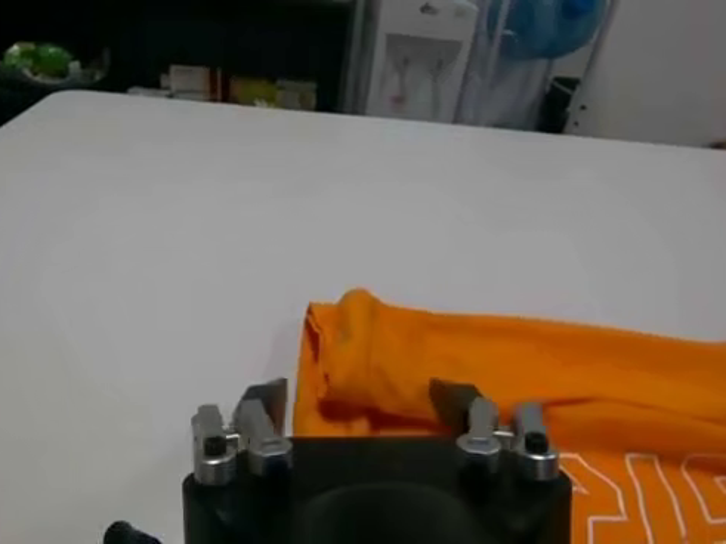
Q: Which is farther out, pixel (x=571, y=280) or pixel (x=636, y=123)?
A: pixel (x=636, y=123)
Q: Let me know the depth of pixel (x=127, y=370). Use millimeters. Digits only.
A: 224
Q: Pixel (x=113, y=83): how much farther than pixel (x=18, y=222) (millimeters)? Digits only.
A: 1367
